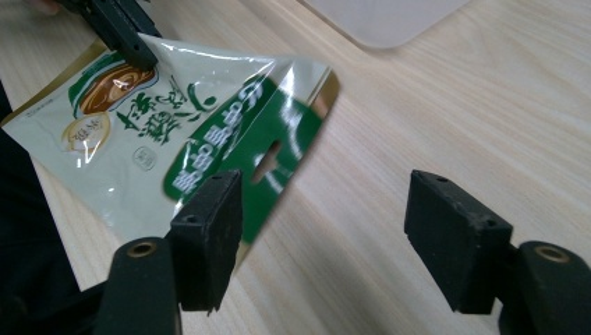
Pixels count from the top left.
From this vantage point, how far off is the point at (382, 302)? 4.8 in
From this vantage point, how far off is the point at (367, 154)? 5.9 in
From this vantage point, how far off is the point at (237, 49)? 7.8 in
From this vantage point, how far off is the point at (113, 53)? 7.8 in
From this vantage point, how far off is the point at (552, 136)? 5.5 in
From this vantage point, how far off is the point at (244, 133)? 6.3 in
